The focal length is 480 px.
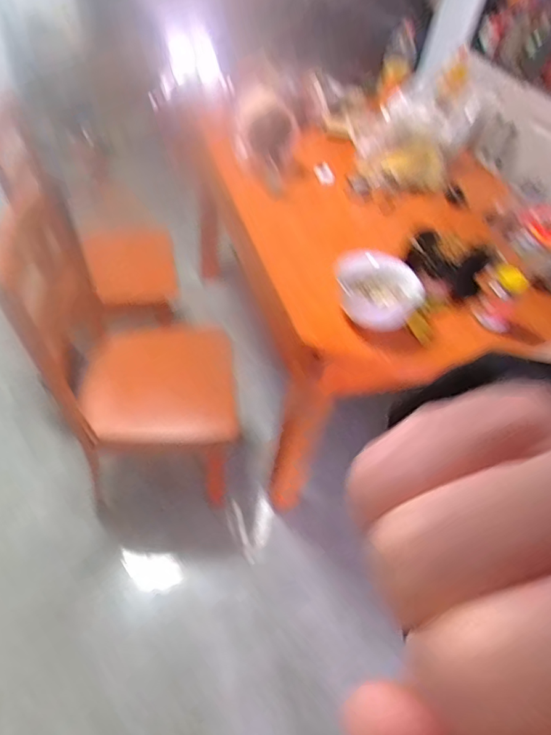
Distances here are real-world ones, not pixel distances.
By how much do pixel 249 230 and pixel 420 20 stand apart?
1.461m

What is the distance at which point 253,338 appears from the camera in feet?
6.956

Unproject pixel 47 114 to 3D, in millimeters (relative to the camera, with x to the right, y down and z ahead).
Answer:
(-992, -1097, 2106)

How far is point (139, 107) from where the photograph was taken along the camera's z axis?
75.12 inches

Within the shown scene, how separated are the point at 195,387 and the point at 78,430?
298 mm

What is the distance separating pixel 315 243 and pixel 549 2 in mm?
1007

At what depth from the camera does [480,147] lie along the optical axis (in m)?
1.685

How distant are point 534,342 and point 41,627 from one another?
4.568 ft

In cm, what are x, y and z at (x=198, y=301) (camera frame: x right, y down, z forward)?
(-35.3, -30.2, 221.0)

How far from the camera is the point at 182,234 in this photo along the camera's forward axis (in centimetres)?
209.9

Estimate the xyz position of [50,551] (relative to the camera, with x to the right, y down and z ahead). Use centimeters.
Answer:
(-64.1, 52.5, 138.3)

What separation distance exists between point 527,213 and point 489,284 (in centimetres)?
38.9

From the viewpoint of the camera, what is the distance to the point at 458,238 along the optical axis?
1.271 metres

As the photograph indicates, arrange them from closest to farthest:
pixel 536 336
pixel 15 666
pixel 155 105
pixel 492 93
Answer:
pixel 536 336 → pixel 15 666 → pixel 492 93 → pixel 155 105

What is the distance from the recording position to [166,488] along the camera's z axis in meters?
1.503

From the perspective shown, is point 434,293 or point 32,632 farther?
point 32,632

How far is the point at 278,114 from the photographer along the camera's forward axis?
121.1cm

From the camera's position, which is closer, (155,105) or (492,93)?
(492,93)

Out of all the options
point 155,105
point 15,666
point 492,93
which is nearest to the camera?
point 15,666

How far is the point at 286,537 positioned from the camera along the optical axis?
1518mm

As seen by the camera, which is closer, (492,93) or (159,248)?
(492,93)

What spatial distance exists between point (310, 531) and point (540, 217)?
3.541 feet

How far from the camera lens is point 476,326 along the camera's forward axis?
1050 mm
